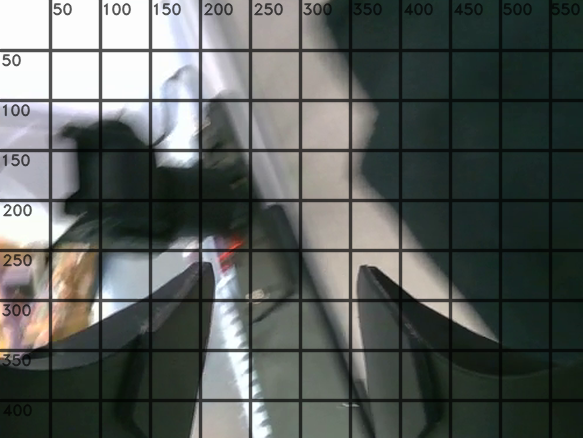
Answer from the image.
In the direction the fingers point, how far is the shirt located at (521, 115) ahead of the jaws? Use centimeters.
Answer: 7.8 cm
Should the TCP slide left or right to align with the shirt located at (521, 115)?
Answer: right
